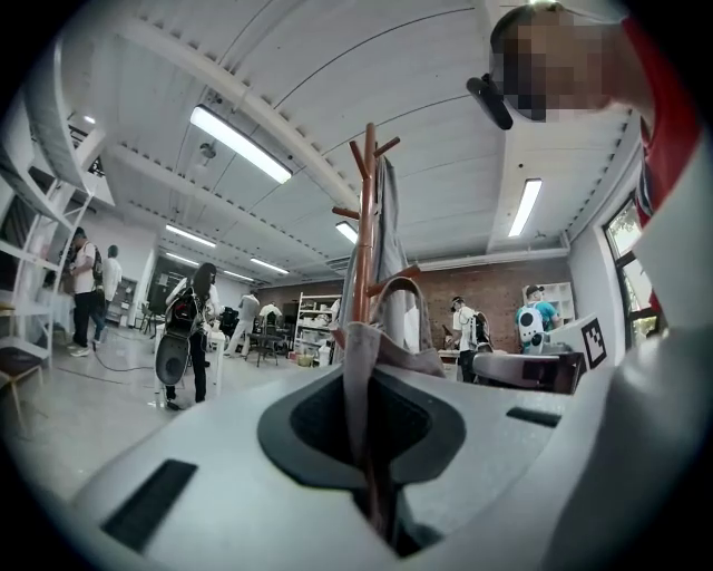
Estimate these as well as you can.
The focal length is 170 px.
The estimated depth of pixel (280, 137) from the camera is 1.24 meters.
Measured point to point, pixel (316, 186) and pixel (222, 281) are 5.07 meters apart.
Relative to the camera, pixel (293, 308) sits at a depth of 5.09 meters.
The distance from the camera to pixel (279, 230) minus the distance to pixel (279, 376) comes out to 0.58 meters.
In this image, the depth of pixel (388, 303) is roughly 0.33 meters.
The distance from pixel (293, 308) to pixel (388, 303) is 5.23 meters.
